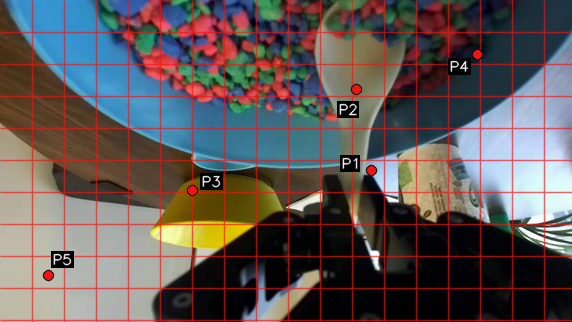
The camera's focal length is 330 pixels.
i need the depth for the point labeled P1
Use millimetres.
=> 389 mm
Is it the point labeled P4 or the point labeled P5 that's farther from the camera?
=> The point labeled P5
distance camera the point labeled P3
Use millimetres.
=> 376 mm
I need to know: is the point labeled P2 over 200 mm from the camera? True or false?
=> False
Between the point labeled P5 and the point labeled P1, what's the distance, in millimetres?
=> 1645 mm
